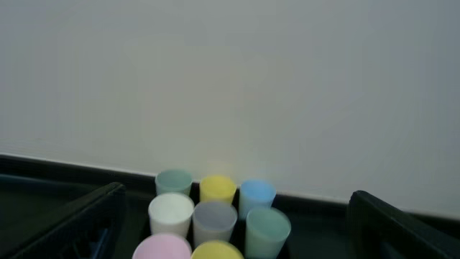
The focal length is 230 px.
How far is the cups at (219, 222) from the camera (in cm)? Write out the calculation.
Physical span: about 7.8 cm
Opposite edges: (192, 224), (236, 222)
Span in the image = sqrt((236 - 192)^2 + (224 - 222)^2) = 44 px
Distance from the camera = focal length * physical span / span in the image = 230 * 7.8 / 44 = 40.8 cm
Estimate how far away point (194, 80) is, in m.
0.483
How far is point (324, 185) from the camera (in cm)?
55.8
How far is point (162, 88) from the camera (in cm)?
49.3
